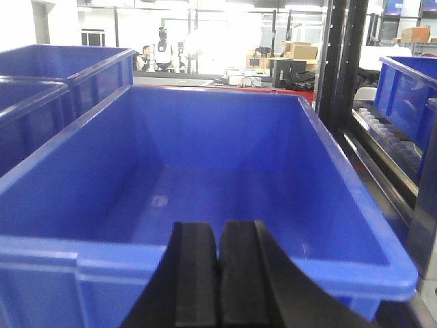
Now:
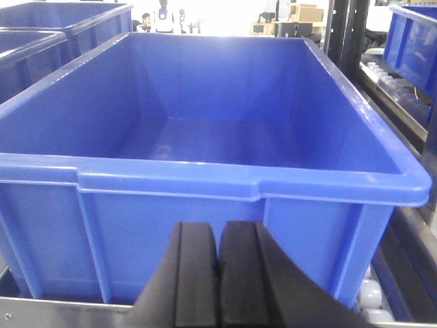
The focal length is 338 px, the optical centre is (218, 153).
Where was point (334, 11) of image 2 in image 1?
[327, 61]
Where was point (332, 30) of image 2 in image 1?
[324, 79]
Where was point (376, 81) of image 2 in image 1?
[367, 129]
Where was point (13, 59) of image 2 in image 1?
[16, 115]
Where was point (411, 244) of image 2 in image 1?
[403, 310]
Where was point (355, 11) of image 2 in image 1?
[346, 61]
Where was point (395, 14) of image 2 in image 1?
[384, 64]
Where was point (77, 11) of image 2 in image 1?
[79, 54]
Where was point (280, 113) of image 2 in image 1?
[274, 164]
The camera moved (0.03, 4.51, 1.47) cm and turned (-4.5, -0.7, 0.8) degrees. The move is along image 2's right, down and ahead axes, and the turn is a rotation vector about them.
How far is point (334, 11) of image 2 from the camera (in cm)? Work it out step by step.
In image 1: (327, 61)
Lens distortion: small
With the camera's turn undone = (327, 61) rotated by (4.5, 0.7, -0.8) degrees = (333, 30)
Disparity in y = 30 − 11 = 19 px
Pixels from centre = 30 − 153 = -123 px
Depth = (focal length × move down − pixels from centre × move ahead) ÷ disparity = (338 × 4.51 − (-123) × 1.47) ÷ 19 = (1524.38 − (-180.81)) ÷ 19 = 1705.19 ÷ 19 = 89.7 cm
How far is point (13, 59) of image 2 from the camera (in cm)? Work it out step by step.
In image 1: (16, 115)
Lens distortion: small
With the camera's turn undone = (16, 115) rotated by (4.5, 0.7, -0.8) degrees = (19, 91)
Disparity in y = 91 − 59 = 32 px
Pixels from centre = 91 − 153 = -62 px
Depth = (focal length × move down − pixels from centre × move ahead) ÷ disparity = (338 × 4.51 − (-62) × 1.47) ÷ 32 = (1524.38 − (-91.14)) ÷ 32 = 1615.52 ÷ 32 = 50.5 cm
